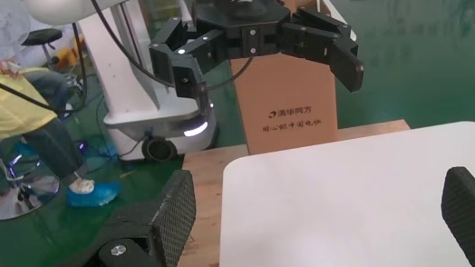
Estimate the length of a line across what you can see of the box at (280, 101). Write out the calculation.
Real size ≈ 39.7 cm
Edge pixels: (240, 108), (334, 92)
Apparent size = sqrt((334 - 240)^2 + (108 - 92)^2) = 95 px
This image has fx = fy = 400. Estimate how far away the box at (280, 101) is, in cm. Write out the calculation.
Distance from the camera = focal length * real size / apparent size = 400 * 39.7 / 95 = 167.2 cm
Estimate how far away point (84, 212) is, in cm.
223.1
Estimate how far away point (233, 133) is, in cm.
259.8
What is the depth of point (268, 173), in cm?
79.7
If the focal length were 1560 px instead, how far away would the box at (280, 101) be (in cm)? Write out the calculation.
Distance from the camera = focal length * real size / apparent size = 1560 * 39.7 / 95 = 651.9 cm
